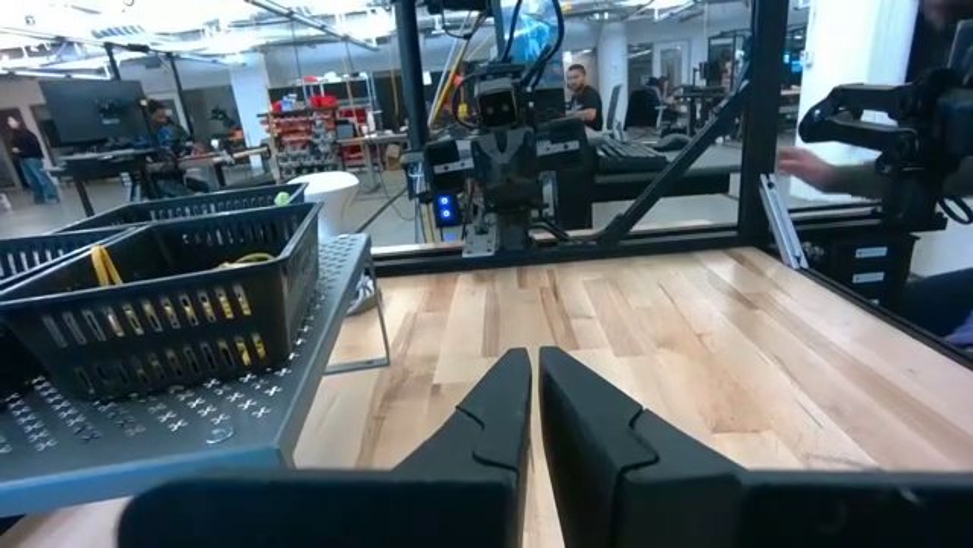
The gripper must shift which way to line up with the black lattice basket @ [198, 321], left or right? left
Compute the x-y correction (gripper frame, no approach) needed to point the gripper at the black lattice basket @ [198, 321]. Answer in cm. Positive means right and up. -13.8, -3.5
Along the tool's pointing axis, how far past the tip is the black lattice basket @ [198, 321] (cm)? 9.7
